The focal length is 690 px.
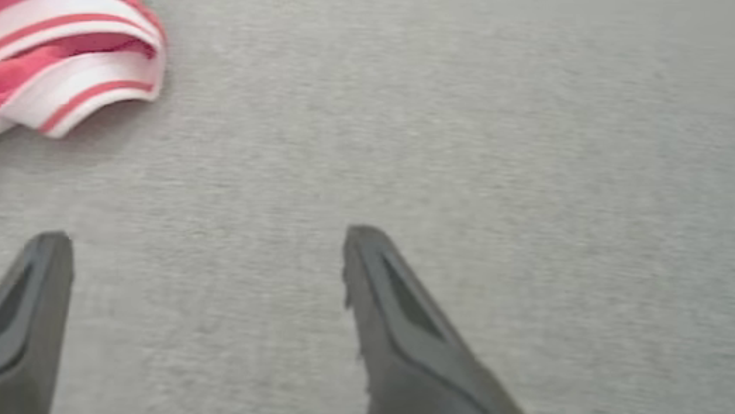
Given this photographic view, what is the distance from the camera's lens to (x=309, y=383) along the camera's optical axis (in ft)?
0.598

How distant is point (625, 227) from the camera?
0.247m

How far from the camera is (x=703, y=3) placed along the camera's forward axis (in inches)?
16.11

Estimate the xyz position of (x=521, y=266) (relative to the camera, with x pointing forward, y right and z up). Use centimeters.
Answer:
(22.6, 4.5, -1.8)

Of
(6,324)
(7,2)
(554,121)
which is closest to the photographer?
(6,324)

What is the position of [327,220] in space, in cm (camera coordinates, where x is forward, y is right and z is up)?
(22.3, -1.3, -0.4)

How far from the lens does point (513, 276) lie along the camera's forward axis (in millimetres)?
222

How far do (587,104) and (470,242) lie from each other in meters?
0.102

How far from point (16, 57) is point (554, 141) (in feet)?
0.648

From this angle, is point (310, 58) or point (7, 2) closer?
point (7, 2)

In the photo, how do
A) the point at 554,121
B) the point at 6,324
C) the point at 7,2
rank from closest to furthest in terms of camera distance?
the point at 6,324
the point at 7,2
the point at 554,121

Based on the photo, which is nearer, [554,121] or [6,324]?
[6,324]

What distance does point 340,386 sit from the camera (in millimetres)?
184

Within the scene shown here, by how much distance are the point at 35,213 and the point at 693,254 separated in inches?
8.20

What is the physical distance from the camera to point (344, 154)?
0.248m

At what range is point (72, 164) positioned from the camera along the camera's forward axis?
220 millimetres

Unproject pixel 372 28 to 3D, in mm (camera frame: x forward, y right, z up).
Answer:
(320, 1, 81)

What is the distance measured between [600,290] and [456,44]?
0.140 meters

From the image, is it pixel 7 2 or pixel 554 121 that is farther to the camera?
pixel 554 121

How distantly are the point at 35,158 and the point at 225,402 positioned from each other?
0.111m

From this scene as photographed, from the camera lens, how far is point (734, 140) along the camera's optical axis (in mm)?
296

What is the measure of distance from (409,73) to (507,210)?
0.082 meters

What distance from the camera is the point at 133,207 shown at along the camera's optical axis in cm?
21.1
